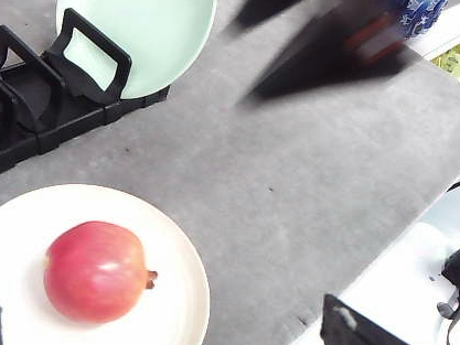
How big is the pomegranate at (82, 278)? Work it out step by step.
Actual size ≈ 7.9 cm
Edges: (48, 296), (142, 249)
Apparent size = sqrt((142 - 48)^2 + (296 - 249)^2) = 105 px
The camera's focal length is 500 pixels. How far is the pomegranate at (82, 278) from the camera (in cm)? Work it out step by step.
Depth = focal length * actual size / apparent size = 500 * 7.9 / 105 = 37.6 cm
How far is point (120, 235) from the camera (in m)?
0.390
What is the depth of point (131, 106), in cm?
58.9
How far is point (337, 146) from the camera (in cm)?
65.3
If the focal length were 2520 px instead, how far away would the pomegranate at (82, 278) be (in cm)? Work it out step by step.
Depth = focal length * actual size / apparent size = 2520 * 7.9 / 105 = 189.6 cm
